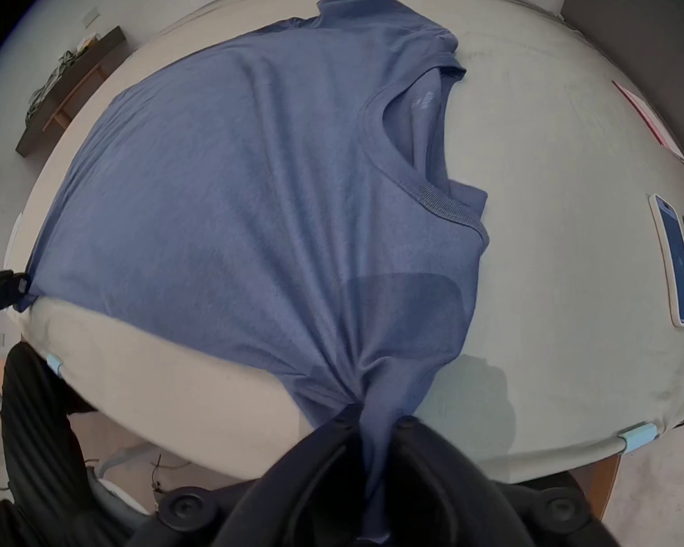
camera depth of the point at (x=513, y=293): 139 mm
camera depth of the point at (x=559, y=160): 155 mm
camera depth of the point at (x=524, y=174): 155 mm
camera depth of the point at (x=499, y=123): 172 mm
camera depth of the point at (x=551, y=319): 131 mm
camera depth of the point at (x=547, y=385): 123 mm
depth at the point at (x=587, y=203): 140 mm
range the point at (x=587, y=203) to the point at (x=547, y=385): 155 mm
